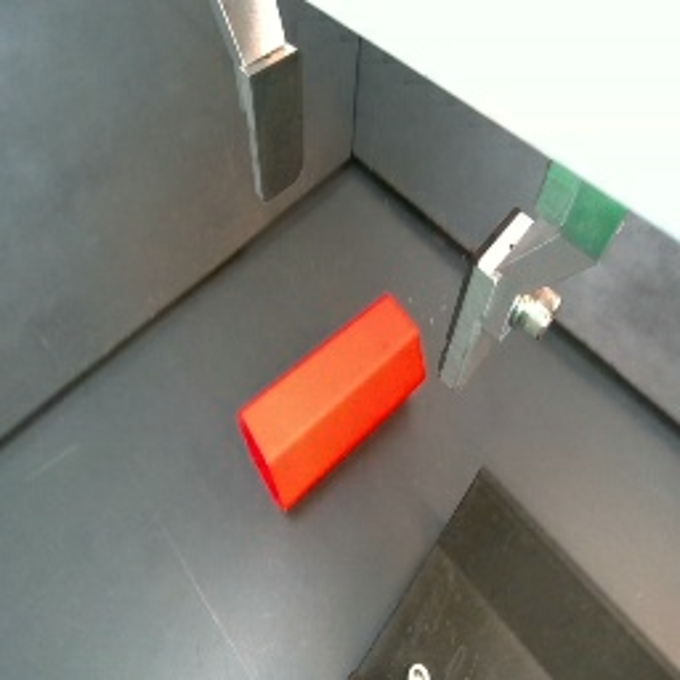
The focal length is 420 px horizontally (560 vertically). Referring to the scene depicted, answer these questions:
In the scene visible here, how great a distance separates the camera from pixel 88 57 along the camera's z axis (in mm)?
254

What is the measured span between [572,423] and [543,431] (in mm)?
21

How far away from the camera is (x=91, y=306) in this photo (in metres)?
0.263

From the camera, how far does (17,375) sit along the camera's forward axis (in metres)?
0.245

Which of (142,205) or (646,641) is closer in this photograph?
(646,641)

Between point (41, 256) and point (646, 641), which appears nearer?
point (646, 641)

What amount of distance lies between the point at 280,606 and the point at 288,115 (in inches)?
6.90

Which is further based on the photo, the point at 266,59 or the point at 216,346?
the point at 216,346

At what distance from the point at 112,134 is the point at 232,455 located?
0.171 meters

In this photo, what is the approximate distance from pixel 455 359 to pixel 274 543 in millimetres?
143

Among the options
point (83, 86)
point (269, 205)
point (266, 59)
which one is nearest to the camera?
point (266, 59)

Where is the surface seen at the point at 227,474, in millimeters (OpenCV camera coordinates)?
(-61, 58, 244)

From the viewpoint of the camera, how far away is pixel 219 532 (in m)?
0.228

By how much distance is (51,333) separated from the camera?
25.3 centimetres

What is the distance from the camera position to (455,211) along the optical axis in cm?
31.8

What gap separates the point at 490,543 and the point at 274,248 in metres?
0.214

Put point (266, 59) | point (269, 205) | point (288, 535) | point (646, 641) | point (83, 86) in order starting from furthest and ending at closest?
point (269, 205)
point (83, 86)
point (288, 535)
point (646, 641)
point (266, 59)

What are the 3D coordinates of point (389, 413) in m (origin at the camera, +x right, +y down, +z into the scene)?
(0.033, 0.030, 0.238)

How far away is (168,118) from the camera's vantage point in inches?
11.02

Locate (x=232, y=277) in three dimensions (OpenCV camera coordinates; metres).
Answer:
(-0.074, -0.037, 0.310)

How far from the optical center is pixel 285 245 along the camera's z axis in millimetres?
325

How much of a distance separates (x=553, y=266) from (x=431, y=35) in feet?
0.163

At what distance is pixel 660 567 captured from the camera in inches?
8.79
